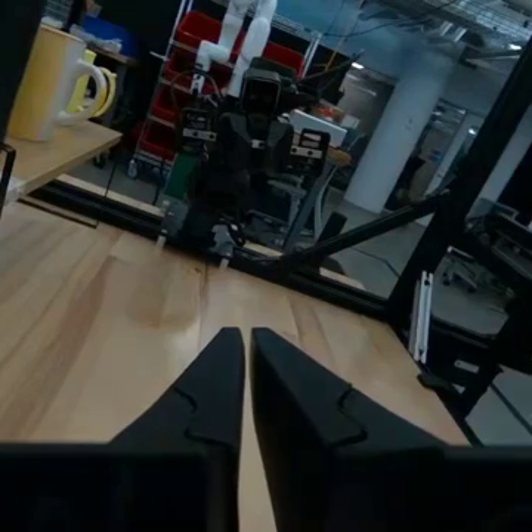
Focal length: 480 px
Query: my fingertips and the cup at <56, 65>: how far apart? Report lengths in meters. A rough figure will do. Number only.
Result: 0.41
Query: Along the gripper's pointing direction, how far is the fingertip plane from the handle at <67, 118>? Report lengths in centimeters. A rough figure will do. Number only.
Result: 39
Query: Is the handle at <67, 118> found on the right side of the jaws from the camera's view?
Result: no
